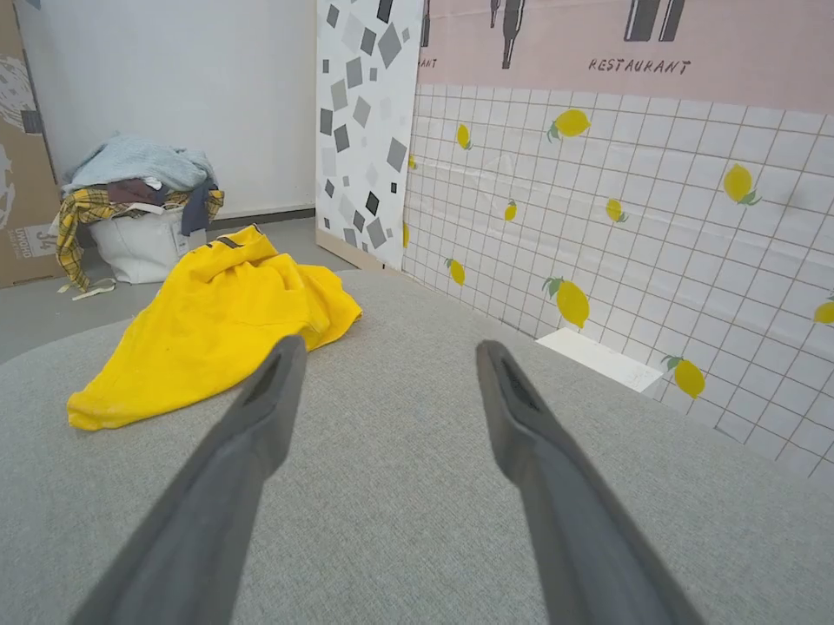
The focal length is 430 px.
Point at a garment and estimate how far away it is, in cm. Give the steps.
Location: (129, 157)
Opposite edges: (78, 165), (207, 161)
Apparent span = √((207 − 78)² + (165 − 161)²) = 129 px
Actual span ≈ 39.3 cm
Depth = focal length × actual span ÷ apparent span = 430 × 39.3 ÷ 129 = 131.0 cm
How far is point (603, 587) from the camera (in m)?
0.05
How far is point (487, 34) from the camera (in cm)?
94.2
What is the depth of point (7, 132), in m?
1.17
